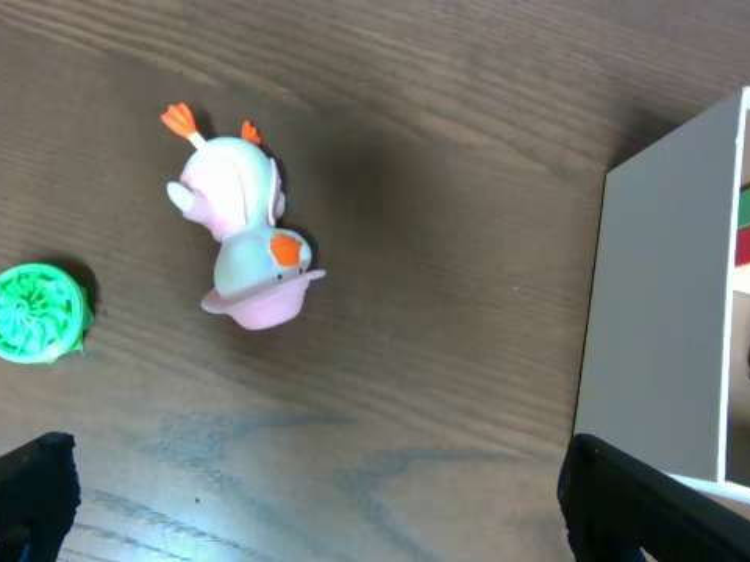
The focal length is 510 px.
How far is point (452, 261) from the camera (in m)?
0.31
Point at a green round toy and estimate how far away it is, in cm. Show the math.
Pixel: (35, 314)
Endpoints: (35, 264), (35, 362)
Size in the image = 362 - 264 = 98 px
Real size: about 5.1 cm
Distance from the camera = focal length * real size / size in the image = 510 * 5.1 / 98 = 26.5 cm
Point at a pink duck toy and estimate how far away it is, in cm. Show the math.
Pixel: (225, 194)
Endpoints: (216, 137), (274, 326)
Size in the image = sqrt((274 - 216)^2 + (326 - 137)^2) = 198 px
Real size: about 10.3 cm
Distance from the camera = focal length * real size / size in the image = 510 * 10.3 / 198 = 26.5 cm
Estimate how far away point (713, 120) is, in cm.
24.2
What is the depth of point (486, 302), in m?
0.31
